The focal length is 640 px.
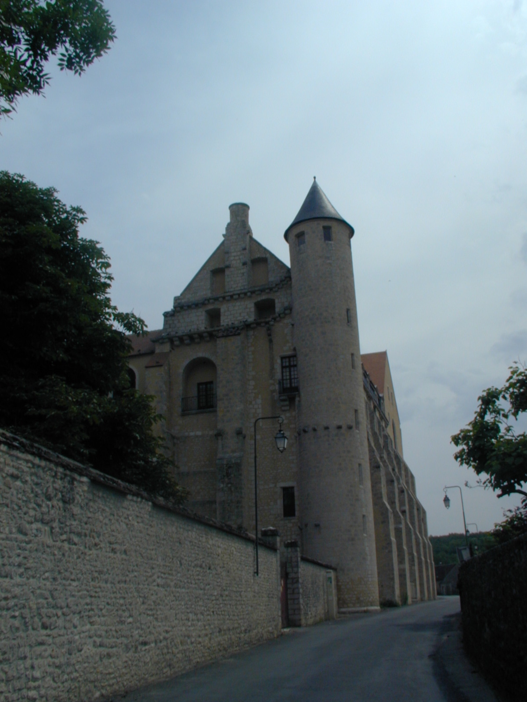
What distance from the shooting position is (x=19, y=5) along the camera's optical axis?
9.40m

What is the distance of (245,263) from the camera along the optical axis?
38.0 meters

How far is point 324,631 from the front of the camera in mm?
21031

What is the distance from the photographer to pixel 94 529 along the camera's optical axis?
941 cm

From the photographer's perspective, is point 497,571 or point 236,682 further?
point 236,682

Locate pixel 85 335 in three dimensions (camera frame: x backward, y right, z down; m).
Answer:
(-19.62, -5.48, -0.48)

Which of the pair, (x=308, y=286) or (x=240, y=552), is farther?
(x=308, y=286)

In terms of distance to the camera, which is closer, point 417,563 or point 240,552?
point 240,552

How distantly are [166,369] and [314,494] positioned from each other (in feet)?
37.8

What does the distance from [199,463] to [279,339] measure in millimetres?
8126

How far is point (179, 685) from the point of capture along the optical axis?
34.6ft

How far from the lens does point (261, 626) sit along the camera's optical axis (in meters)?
18.1

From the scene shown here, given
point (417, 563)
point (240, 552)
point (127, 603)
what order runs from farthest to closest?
1. point (417, 563)
2. point (240, 552)
3. point (127, 603)

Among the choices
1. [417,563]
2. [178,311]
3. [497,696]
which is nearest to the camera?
[497,696]

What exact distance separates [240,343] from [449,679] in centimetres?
2608

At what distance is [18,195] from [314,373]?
60.4ft

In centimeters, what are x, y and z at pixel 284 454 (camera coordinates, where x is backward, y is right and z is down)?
(-3328, 111, 542)

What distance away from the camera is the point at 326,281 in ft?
113

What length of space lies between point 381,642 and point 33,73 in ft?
50.9

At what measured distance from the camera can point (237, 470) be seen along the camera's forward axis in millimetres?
32938

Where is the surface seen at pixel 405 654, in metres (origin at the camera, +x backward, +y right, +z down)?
(-14.24, 3.17, 6.79)

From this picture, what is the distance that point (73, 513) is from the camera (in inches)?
350

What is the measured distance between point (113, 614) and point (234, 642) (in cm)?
671
